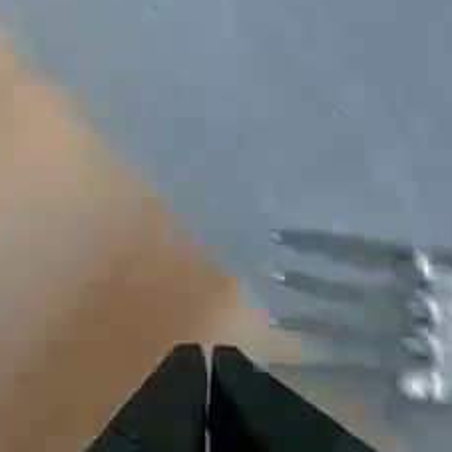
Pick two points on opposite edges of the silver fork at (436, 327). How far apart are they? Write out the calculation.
Actual size ≈ 3.0 cm
Endpoints: (424, 401), (450, 252)
Size in the image = √((450 - 424)² + (401 - 252)²) = 151 px
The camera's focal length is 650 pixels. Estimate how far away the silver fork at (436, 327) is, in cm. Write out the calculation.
Depth = focal length × actual size / size in the image = 650 × 3.0 / 151 = 12.9 cm
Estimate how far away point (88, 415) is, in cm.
11.6
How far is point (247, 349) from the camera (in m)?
0.121
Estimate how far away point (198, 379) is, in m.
0.091
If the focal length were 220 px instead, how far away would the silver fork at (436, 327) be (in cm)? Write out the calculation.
Depth = focal length × actual size / size in the image = 220 × 3.0 / 151 = 4.4 cm
